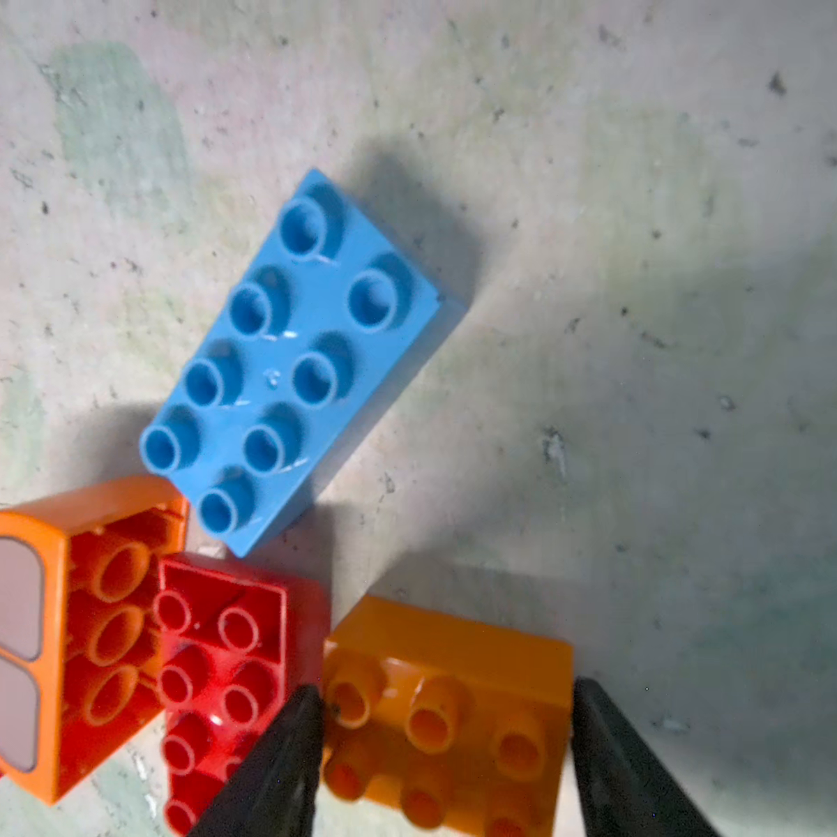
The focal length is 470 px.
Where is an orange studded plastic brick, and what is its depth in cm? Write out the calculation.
Location: (446, 692)
Opposite edges: (325, 699), (566, 742)
Apparent span = sqrt((566 - 325)^2 + (742 - 699)^2) = 245 px
Real span: about 4.5 cm
Depth = focal length * real span / apparent span = 470 * 4.5 / 245 = 8.6 cm
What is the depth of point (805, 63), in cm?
7.4
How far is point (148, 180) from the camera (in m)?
0.11
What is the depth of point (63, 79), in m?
0.11
